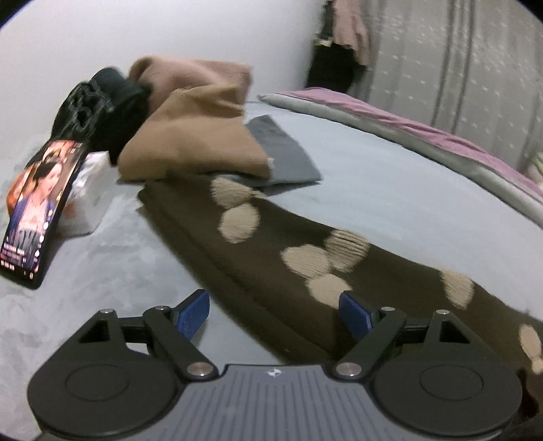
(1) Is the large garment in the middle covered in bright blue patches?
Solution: No, its patches are tan.
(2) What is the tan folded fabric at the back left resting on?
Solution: A grey cloth
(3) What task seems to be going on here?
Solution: Clothes seem to be getting folded or sorted on a white surface.
(4) Which lies at the greater depth: the crumpled black garment @ <101, 105> or the spot @ <88, 193>? Use a full sentence.
Solution: Comparing the spot @ <88, 193> and the crumpled black garment @ <101, 105>, the more distant object is the crumpled black garment.
